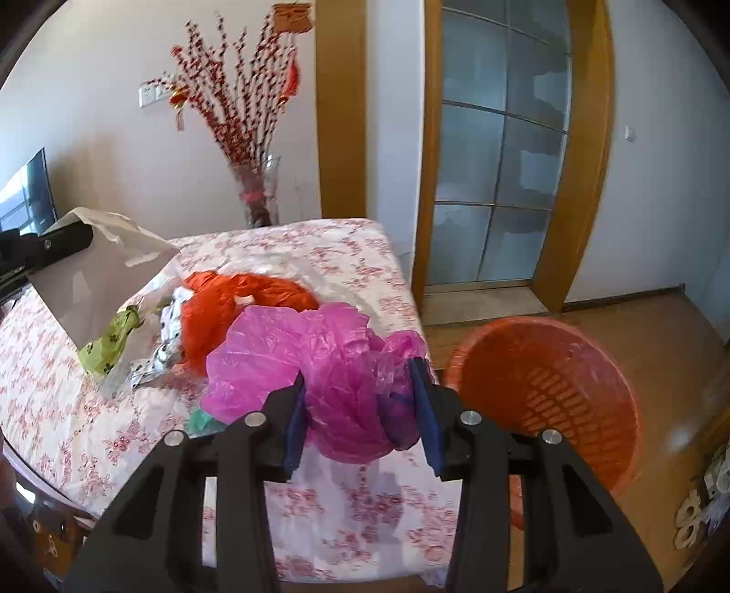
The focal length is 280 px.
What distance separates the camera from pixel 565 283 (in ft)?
4.42

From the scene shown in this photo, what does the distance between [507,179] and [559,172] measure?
0.40 meters

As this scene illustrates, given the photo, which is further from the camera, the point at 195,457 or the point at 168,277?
the point at 168,277

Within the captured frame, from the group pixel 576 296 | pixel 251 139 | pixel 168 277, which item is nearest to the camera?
pixel 168 277

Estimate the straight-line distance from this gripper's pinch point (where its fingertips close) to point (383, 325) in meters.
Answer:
0.20

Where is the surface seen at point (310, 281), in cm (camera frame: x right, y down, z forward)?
(-6.2, -2.0, 32.4)

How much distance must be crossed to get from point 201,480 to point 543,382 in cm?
47.3

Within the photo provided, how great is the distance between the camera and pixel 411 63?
2.222ft

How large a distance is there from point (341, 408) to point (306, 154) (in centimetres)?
93.7

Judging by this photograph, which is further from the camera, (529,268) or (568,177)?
(529,268)

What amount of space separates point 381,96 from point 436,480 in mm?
992

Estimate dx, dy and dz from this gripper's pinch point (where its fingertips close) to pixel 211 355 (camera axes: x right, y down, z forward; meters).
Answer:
(-0.082, -0.006, 0.003)

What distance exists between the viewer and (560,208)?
4.187 ft

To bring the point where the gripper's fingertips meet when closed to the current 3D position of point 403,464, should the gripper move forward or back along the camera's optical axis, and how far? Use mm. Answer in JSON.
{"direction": "forward", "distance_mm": 68}

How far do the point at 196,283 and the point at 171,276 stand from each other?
40mm

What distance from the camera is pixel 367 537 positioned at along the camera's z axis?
148 millimetres

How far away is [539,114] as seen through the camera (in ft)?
3.35

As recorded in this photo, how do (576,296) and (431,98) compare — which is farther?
(576,296)

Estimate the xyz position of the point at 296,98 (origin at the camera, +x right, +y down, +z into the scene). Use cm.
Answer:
(-21.3, -64.1, 71.5)

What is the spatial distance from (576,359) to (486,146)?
1211 mm

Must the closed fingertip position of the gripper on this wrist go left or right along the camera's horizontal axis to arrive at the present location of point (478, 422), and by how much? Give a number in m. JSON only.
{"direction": "right", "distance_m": 0.033}

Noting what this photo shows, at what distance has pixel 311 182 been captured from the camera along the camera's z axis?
912 mm

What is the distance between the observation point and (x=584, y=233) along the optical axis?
1135 mm

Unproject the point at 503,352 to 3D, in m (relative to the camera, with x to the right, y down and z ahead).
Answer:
(0.196, 0.076, 0.354)

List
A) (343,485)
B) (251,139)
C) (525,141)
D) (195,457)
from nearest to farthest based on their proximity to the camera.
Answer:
1. (195,457)
2. (343,485)
3. (251,139)
4. (525,141)

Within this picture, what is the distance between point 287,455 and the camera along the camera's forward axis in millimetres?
67

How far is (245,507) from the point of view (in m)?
0.04
